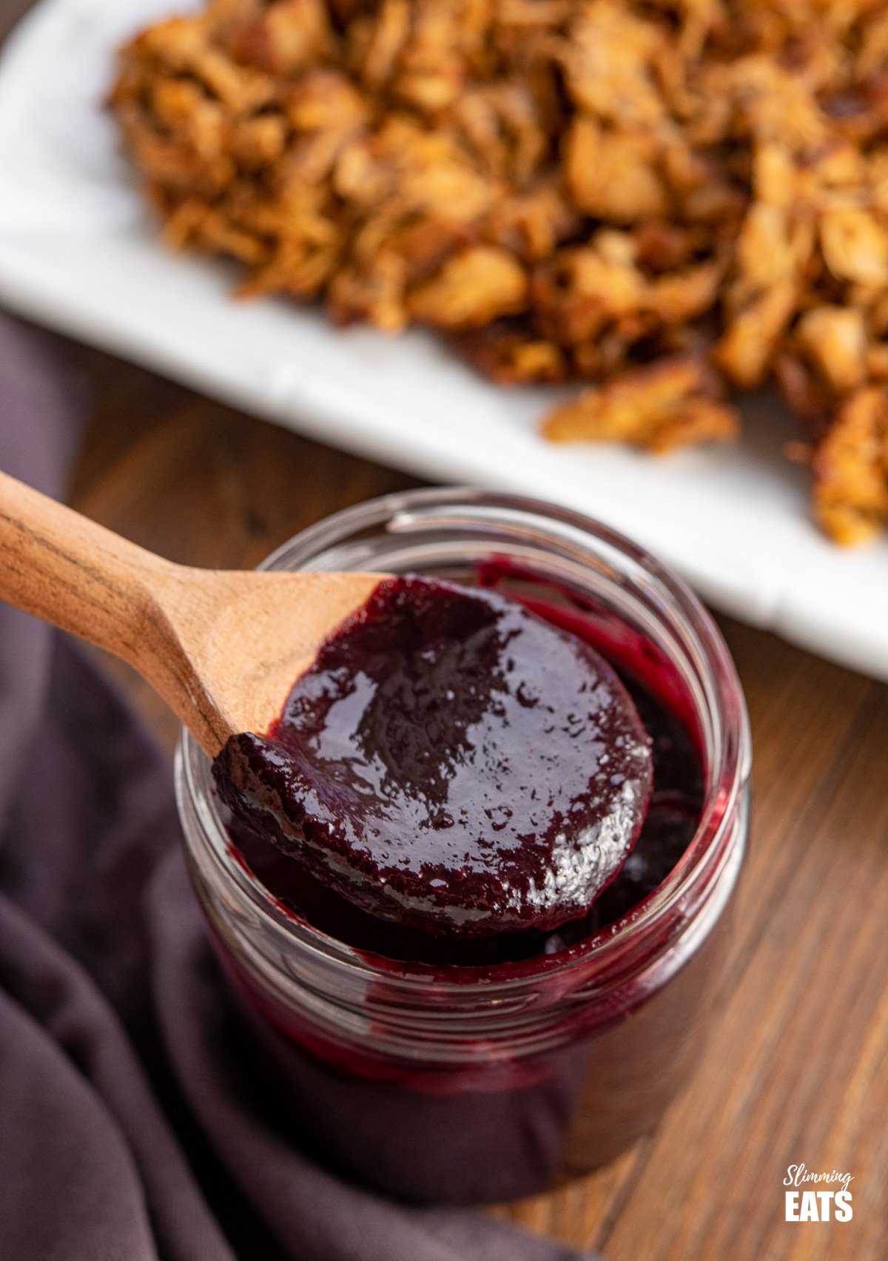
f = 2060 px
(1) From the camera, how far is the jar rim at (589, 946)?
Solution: 24.4 cm
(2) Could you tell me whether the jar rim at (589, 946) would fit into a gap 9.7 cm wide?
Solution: yes
